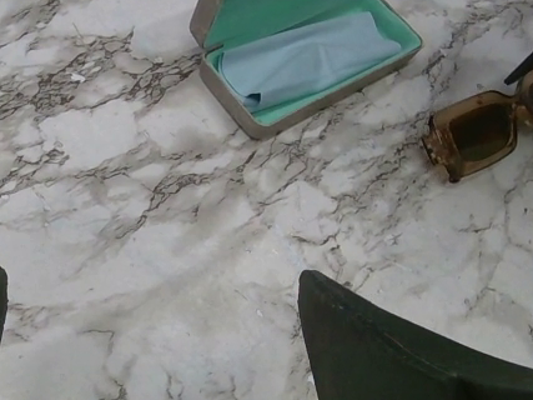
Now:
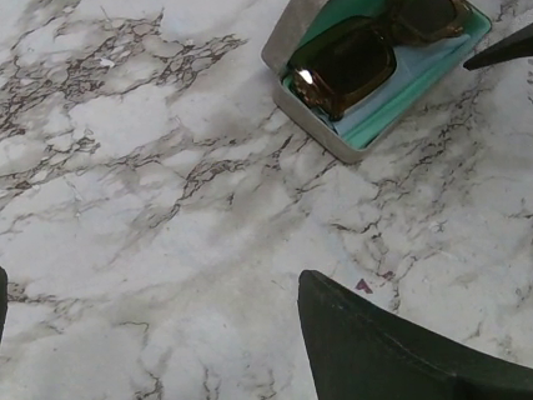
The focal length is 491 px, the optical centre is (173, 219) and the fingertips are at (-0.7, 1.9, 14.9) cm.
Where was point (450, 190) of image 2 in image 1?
[405, 205]
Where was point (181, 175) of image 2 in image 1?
[148, 188]
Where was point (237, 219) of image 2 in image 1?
[202, 230]
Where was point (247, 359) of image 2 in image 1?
[210, 366]
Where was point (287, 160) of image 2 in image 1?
[251, 175]
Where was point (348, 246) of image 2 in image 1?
[308, 258]
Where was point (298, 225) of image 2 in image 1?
[261, 237]
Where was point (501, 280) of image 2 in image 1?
[451, 291]
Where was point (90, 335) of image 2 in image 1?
[55, 343]
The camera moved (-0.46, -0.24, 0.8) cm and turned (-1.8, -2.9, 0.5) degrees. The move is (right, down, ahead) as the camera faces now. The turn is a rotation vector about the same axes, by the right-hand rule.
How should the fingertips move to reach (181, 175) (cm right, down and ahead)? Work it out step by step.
Same point in image 1: (148, 188)
Lens distortion: small
Corrected for the turn = (148, 188) rotated by (1.8, 2.9, -0.5) degrees = (173, 173)
Disparity in x = 173 − 181 = -8 px, too small to triangulate
Depth ≈ 27.5 cm
Right of the camera = (x − centre x) × depth ÷ focal length = (181 − 173) × 27.5 ÷ 491 = 0.4 cm
Down from the camera = (y − centre y) × depth ÷ focal length = (175 − 219) × 27.5 ÷ 491 = -2.5 cm
From the fingertips = (right, down, depth) − fingertips = (0.4, -2.5, 27.5) − (-0.7, 1.9, 14.9) = (1.1, -4.4, 12.6) cm
If I closed now, would that point be between the fingertips? no
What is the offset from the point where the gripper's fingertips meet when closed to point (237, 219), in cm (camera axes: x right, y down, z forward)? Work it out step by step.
Same point in image 1: (202, 230)
Lens distortion: small
Corrected for the turn = (202, 230) rotated by (1.8, 2.9, -0.5) degrees = (227, 214)
Disparity in x = 227 − 237 = -10 px
Pixels from centre = 227 − 173 = 54 px
Depth = (focal length × move right − pixels from centre × move ahead) ÷ disparity = (491 × (-0.46) − 54 × 0.8) ÷ (-10) = (-225.86 − 43.2) ÷ (-10) = -269.06 ÷ (-10) = 26.9 cm
Right of the camera = (x − centre x) × depth ÷ focal length = (237 − 173) × 26.9 ÷ 491 = 3.5 cm
Down from the camera = (y − centre y) × depth ÷ focal length = (219 − 219) × 26.9 ÷ 491 = 0.0 cm
From the fingertips = (right, down, depth) − fingertips = (3.5, 0.0, 26.9) − (-0.7, 1.9, 14.9) = (4.2, -1.9, 12.0) cm
If I closed now, would that point be between the fingertips? no
